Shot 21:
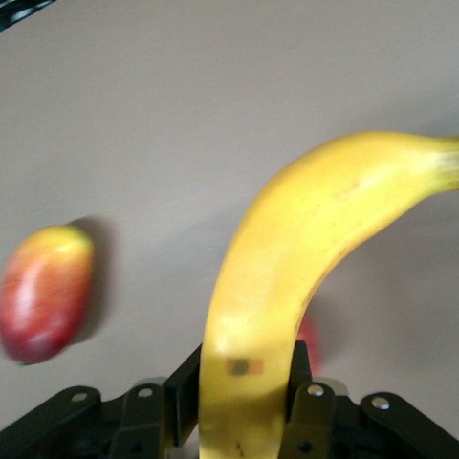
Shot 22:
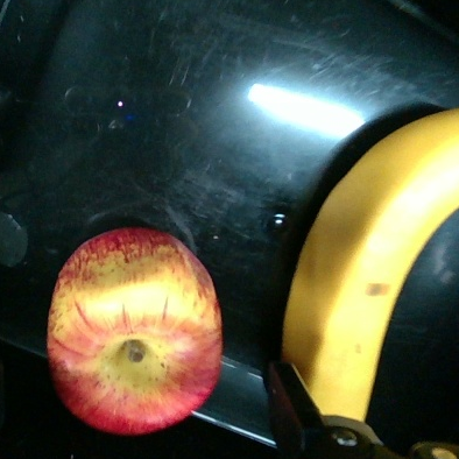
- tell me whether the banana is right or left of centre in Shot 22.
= right
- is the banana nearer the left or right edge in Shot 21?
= right
